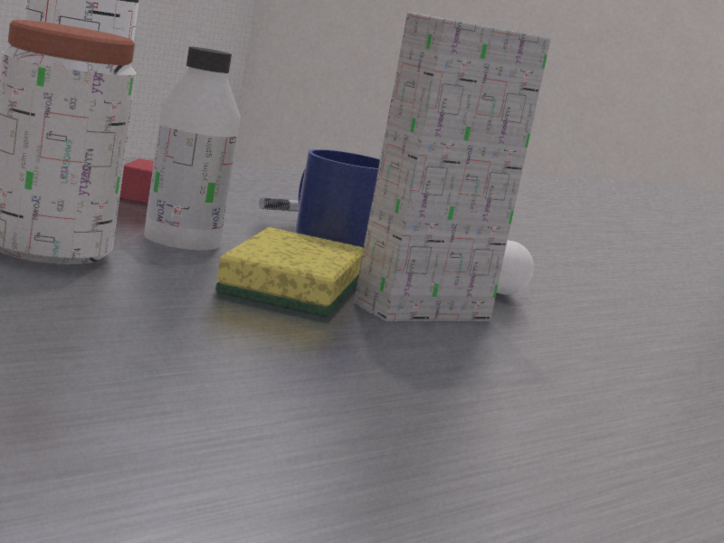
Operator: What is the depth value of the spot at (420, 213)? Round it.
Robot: 28 inches
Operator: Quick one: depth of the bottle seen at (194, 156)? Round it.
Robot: 31 inches
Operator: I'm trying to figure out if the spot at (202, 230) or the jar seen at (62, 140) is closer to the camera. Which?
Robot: the jar seen at (62, 140)
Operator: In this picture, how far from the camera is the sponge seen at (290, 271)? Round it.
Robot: 27 inches
